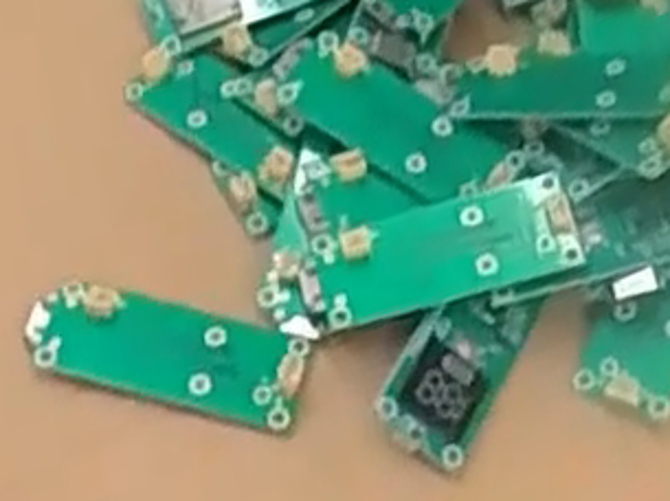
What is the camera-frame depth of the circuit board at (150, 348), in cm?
28.5
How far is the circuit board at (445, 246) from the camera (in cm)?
29.0
